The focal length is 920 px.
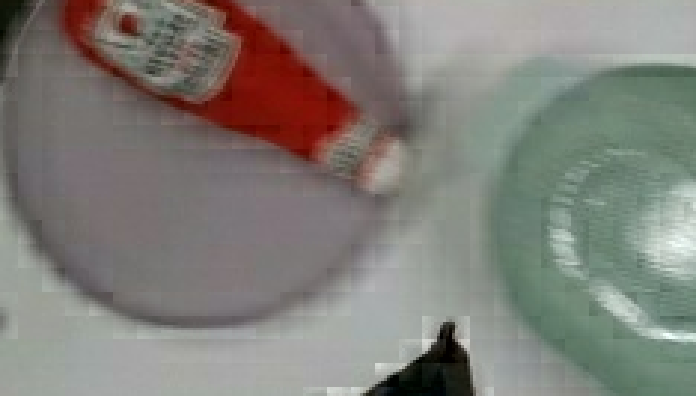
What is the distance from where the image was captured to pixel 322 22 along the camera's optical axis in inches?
22.15

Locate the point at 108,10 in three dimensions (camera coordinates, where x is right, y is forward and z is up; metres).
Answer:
(-0.135, 0.535, 0.106)

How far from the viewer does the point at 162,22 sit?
532mm

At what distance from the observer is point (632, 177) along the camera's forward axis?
542mm

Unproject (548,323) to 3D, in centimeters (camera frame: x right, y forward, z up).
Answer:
(11.9, 53.4, -7.4)

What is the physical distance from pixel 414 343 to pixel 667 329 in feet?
0.509

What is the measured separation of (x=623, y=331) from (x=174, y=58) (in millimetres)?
308

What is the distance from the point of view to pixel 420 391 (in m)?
0.135

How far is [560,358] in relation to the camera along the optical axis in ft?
1.871

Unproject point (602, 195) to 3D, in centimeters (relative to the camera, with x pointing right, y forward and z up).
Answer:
(15.3, 54.3, 0.2)

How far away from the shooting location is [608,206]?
54.2cm

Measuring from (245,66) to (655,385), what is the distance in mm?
304

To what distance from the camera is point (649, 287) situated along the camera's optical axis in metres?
0.542

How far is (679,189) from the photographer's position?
53.8 cm

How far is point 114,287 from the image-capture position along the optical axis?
1.882ft
